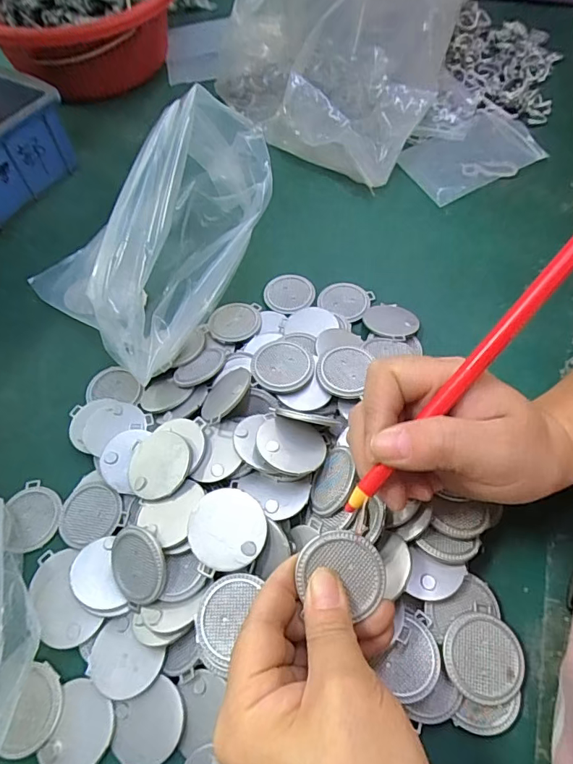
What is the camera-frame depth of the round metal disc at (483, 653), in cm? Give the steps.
Edges: (483, 613), (483, 705)
True size across the line of sight ≈ 4.7 cm
Size in the image = 705 - 613 = 92 px
Focal length ≈ 470 px
Depth = focal length × true size / size in the image = 470 × 4.7 / 92 = 24.0 cm
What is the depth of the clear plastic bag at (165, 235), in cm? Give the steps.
Edges: (249, 121), (85, 325)
True size across the line of sight ≈ 18.5 cm
Size in the image = √((249 - 85)² + (325 - 121)²) = 262 px
Depth = focal length × true size / size in the image = 470 × 18.5 / 262 = 33.2 cm
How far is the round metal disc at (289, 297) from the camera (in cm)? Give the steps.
Edges: (262, 294), (315, 294)
True size across the line of sight ≈ 4.3 cm
Size in the image = 315 - 262 = 53 px
Depth = focal length × true size / size in the image = 470 × 4.3 / 53 = 38.1 cm
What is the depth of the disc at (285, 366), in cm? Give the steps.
Edges: (250, 366), (313, 366)
True size across the line of sight ≈ 4.1 cm
Size in the image = 313 - 250 = 63 px
Depth = focal length × true size / size in the image = 470 × 4.1 / 63 = 30.6 cm
